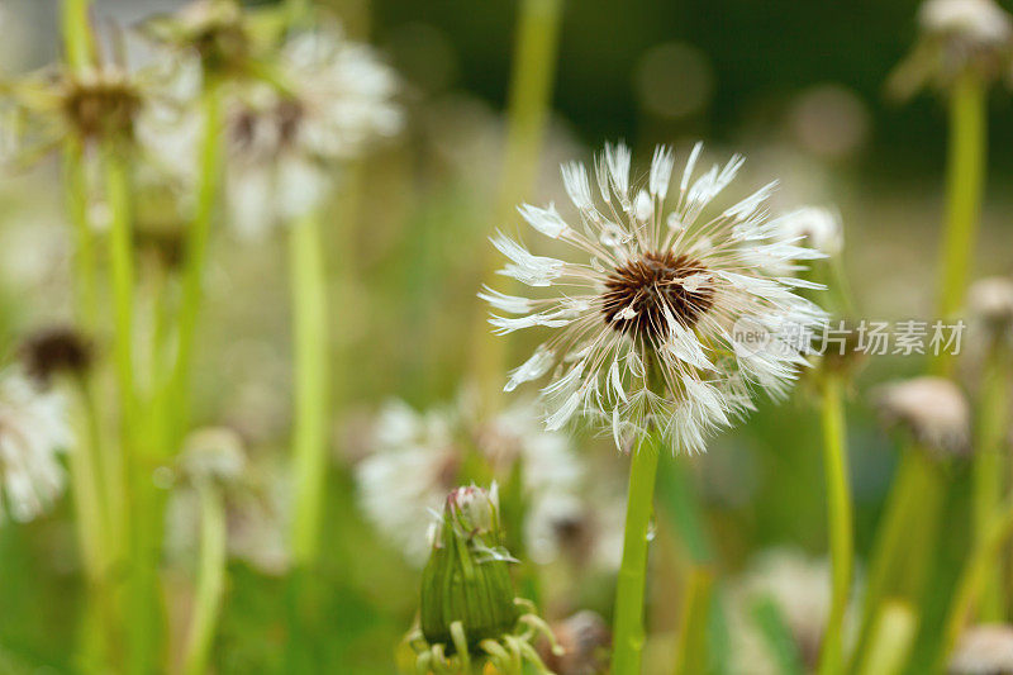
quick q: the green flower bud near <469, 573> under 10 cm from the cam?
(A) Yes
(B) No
B
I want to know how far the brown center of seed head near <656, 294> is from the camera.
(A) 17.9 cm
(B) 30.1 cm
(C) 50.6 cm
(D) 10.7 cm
A
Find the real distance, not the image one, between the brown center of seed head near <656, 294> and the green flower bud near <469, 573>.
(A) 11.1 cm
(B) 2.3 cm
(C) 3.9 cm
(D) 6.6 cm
C
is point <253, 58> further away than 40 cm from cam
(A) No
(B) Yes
A
